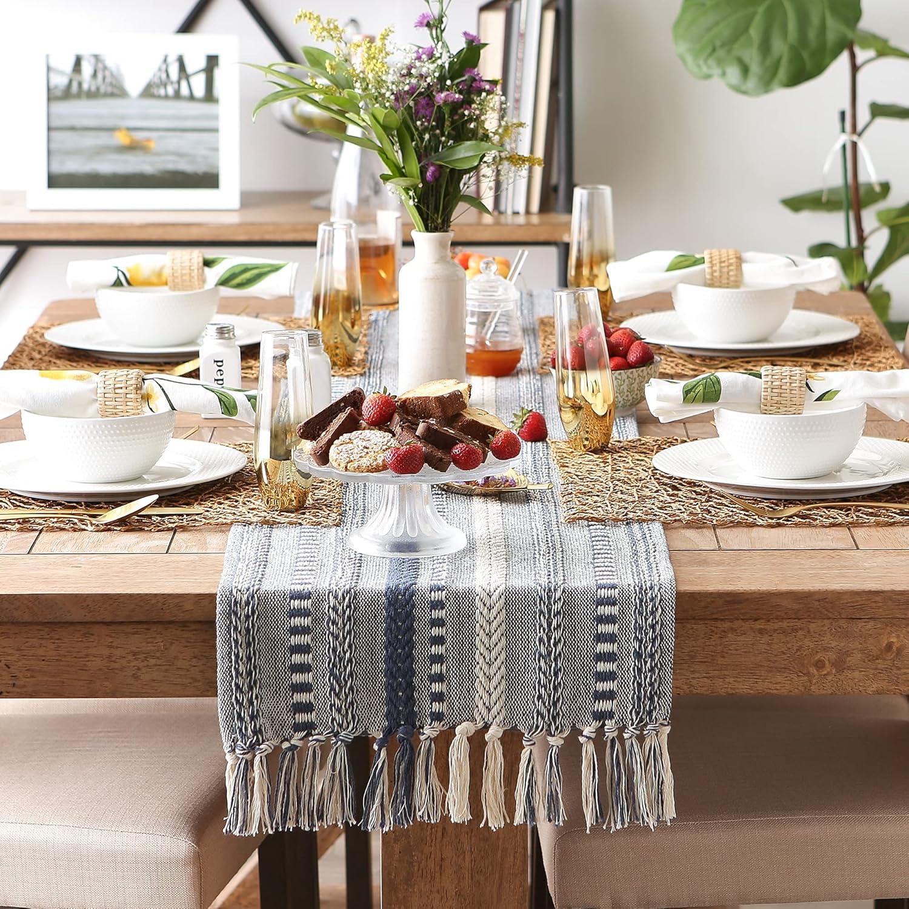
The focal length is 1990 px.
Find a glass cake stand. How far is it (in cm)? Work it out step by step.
Pixel: (405, 509)
Edges: (298, 467), (512, 465)
Size in the image = sqrt((512 - 298)^2 + (467 - 465)^2) = 214 px
True size ≈ 18.2 cm
Distance from the camera = focal length * true size / size in the image = 1990 * 18.2 / 214 = 169.2 cm
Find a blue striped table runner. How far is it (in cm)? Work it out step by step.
Pixel: (450, 649)
Edges: (221, 700), (672, 602)
Size in the image = sqrt((672 - 221)^2 + (700 - 602)^2) = 462 px
True size ≈ 38.0 cm
Distance from the camera = focal length * true size / size in the image = 1990 * 38.0 / 462 = 163.7 cm
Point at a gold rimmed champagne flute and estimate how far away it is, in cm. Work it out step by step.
Pixel: (282, 419)
Edges: (280, 510), (283, 332)
Size in the image = sqrt((283 - 280)^2 + (510 - 332)^2) = 178 px
True size ≈ 15.8 cm
Distance from the camera = focal length * true size / size in the image = 1990 * 15.8 / 178 = 176.6 cm
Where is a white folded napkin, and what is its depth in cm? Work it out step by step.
Pixel: (752, 274)
Edges: (608, 274), (839, 272)
Size in the image = sqrt((839 - 608)^2 + (274 - 272)^2) = 231 px
True size ≈ 27.2 cm
Distance from the camera = focal length * true size / size in the image = 1990 * 27.2 / 231 = 234.3 cm
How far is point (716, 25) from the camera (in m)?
3.06
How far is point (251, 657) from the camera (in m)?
1.62
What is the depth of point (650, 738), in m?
1.65
